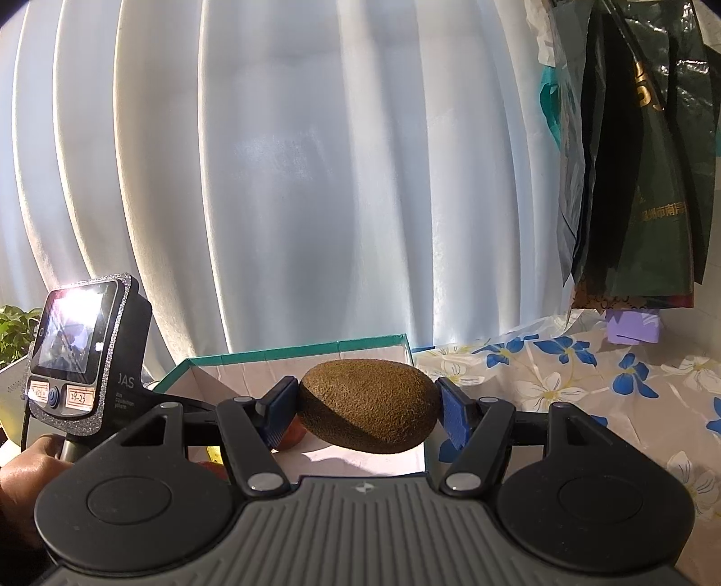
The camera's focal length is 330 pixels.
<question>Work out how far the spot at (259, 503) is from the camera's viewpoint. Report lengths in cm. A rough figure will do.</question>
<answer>5 centimetres</answer>
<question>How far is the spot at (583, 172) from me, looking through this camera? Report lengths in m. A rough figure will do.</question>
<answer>0.25 metres</answer>
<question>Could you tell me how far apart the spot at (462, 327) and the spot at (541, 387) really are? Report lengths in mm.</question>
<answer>181 millimetres</answer>
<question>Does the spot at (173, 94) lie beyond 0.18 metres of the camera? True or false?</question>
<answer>True</answer>
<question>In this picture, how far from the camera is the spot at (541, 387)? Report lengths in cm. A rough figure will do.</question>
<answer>39 centimetres</answer>
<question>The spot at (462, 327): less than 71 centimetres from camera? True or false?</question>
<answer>True</answer>
